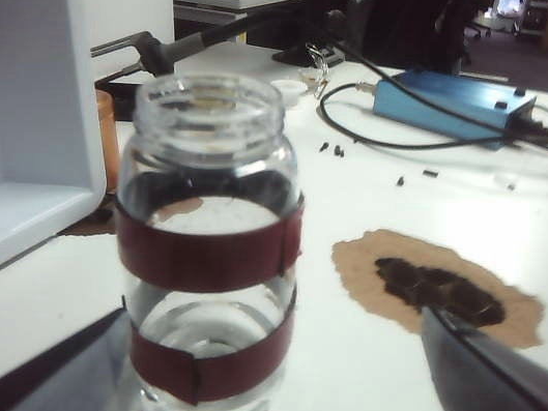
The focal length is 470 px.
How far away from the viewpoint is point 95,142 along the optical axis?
30.6 centimetres

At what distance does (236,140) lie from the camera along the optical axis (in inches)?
5.52

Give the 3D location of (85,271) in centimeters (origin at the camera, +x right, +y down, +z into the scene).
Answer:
(-11.7, 4.1, 29.4)

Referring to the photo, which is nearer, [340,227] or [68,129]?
[68,129]

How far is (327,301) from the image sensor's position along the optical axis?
0.904ft

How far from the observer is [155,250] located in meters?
0.143

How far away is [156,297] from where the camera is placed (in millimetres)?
155

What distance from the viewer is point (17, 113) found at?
273 millimetres

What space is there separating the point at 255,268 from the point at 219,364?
0.134 ft

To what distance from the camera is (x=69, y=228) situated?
324 mm

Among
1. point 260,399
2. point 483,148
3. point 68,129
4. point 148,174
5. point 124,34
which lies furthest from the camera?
point 124,34

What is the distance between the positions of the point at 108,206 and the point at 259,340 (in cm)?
22.2

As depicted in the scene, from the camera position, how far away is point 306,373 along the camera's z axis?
23.3cm

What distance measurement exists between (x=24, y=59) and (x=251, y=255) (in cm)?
19.6

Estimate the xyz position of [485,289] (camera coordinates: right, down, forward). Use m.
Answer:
(0.130, 0.052, 0.291)

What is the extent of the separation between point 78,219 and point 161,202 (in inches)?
8.08

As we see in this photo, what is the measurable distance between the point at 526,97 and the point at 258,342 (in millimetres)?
470

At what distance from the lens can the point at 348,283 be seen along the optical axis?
11.37 inches

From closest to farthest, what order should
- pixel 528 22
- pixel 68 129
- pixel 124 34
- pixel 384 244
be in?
pixel 68 129 → pixel 384 244 → pixel 124 34 → pixel 528 22

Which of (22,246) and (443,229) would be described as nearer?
(22,246)

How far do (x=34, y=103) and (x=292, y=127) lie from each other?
0.264m

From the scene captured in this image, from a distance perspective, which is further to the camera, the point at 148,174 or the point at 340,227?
the point at 340,227

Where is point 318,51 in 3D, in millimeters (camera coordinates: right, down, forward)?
(66, -228, 696)
